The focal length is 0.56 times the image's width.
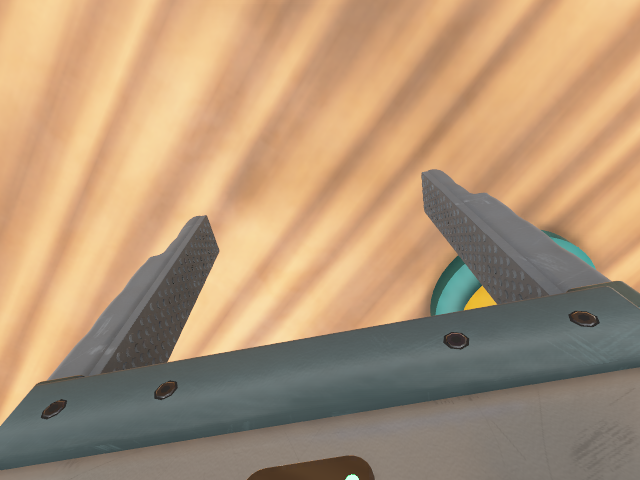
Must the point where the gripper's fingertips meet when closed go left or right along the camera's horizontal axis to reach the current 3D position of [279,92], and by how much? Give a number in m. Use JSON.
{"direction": "left", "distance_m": 0.022}

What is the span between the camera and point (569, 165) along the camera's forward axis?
246 millimetres

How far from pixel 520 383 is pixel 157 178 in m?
0.238

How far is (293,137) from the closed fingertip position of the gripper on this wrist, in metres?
0.058

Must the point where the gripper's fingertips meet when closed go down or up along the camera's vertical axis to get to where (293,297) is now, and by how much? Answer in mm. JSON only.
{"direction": "down", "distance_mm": 60}

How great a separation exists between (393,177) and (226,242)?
126 mm

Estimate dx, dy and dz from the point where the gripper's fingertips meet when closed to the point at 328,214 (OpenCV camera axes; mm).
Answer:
(8, -3, 49)

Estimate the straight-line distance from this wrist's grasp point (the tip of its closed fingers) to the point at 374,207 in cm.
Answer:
6.3

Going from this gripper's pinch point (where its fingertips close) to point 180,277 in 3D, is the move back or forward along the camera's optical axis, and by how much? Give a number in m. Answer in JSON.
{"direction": "back", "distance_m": 0.050}

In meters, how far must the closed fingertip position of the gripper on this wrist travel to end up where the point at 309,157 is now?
0.050

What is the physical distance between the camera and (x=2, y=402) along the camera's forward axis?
0.325 metres

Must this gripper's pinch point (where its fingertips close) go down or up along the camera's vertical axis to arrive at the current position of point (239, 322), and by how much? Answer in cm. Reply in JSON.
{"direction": "down", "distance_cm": 8.2}

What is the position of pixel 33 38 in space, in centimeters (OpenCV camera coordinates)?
(-16.1, -11.3, 20.6)

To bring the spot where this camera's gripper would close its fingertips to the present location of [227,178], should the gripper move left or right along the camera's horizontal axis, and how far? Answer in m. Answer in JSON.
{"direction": "left", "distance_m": 0.060}

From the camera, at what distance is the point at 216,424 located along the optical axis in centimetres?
6.4

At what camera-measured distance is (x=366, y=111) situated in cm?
22.8

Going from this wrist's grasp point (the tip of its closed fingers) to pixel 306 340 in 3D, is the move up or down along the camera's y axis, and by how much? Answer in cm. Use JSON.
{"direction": "down", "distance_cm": 3.7}

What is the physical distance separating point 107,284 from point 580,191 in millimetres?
349

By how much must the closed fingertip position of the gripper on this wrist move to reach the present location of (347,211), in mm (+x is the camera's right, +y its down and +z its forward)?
(21, -5, 48)

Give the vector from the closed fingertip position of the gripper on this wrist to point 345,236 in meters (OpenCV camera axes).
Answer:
(0.021, 0.013, 0.057)
